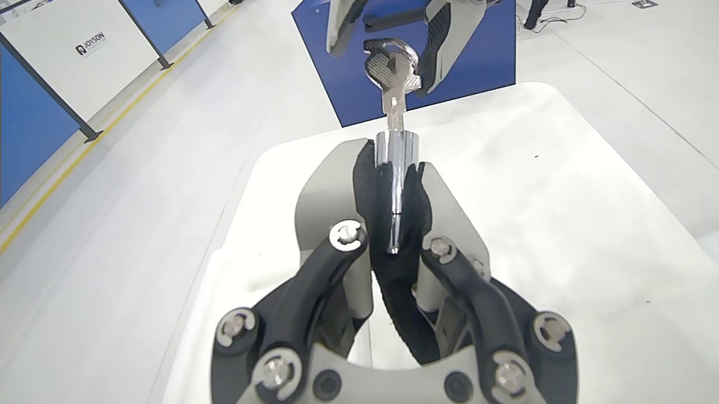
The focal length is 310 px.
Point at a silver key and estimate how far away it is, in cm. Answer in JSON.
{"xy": [391, 65], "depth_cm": 13.3}
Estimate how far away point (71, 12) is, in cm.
264.5
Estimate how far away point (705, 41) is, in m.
1.546
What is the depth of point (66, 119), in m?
2.494
